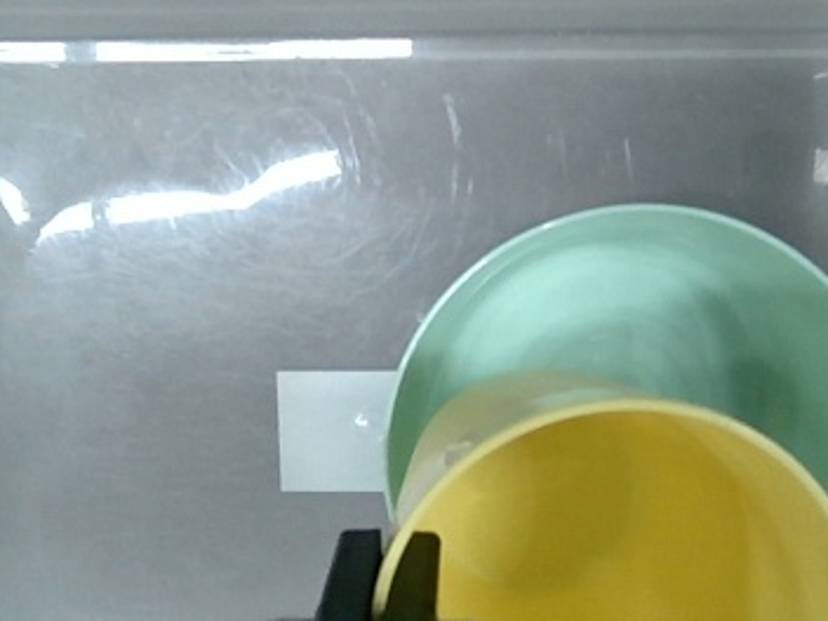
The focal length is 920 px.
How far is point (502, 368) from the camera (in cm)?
25.1
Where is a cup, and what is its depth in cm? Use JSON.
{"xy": [645, 582], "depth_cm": 20.3}
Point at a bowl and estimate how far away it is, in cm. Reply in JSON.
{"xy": [671, 314], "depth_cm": 24.9}
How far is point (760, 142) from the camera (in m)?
0.247
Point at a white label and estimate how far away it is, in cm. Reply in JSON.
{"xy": [323, 433], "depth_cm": 26.1}
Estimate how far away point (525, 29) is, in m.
0.241
